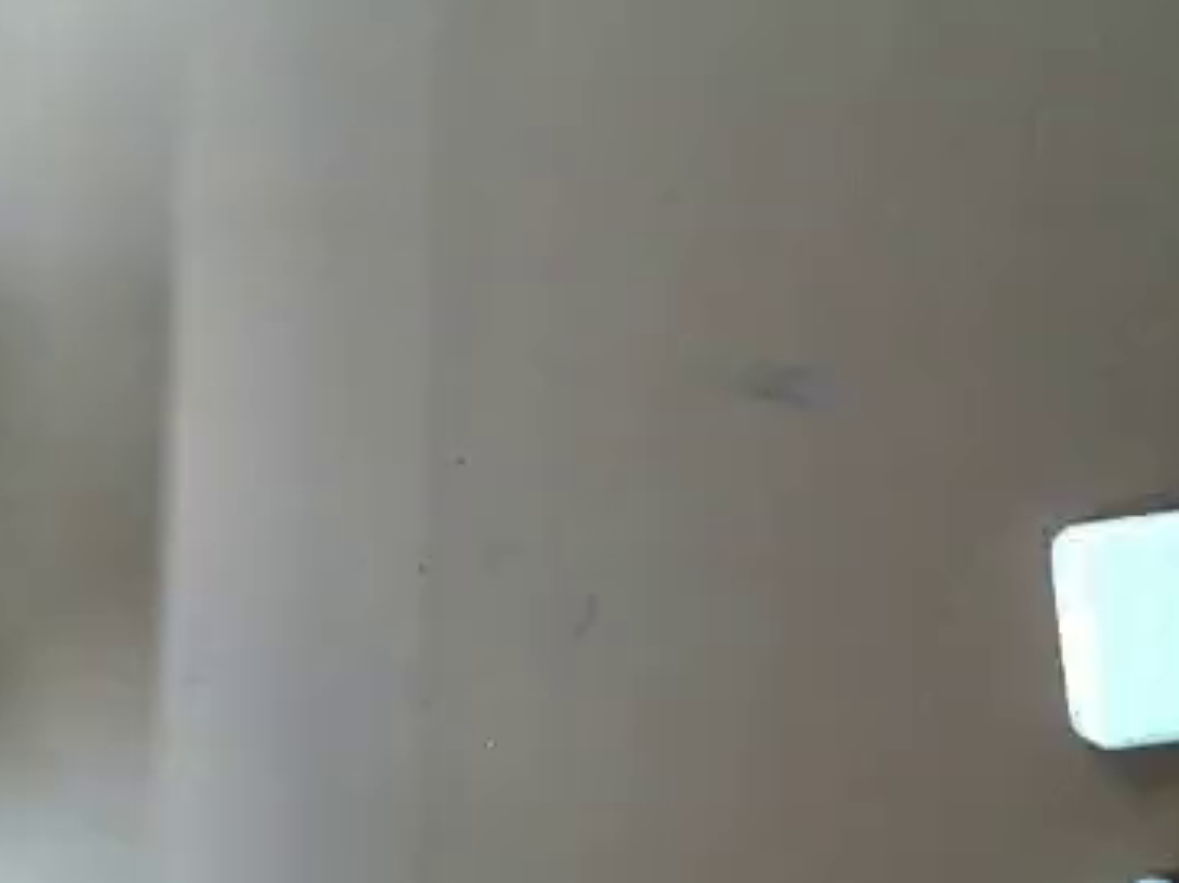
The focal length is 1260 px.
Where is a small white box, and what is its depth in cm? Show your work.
Pixel: (1141, 608)
Edge pixels: (1131, 516), (1159, 744)
Size in pixels = √((1159 - 1131)² + (744 - 516)²) = 230 px
Actual size ≈ 11.0 cm
Distance = focal length · actual size / size in pixels = 1260 · 11.0 / 230 = 60.3 cm
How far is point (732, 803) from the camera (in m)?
0.63
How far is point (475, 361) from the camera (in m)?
0.62
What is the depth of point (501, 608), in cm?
62.7
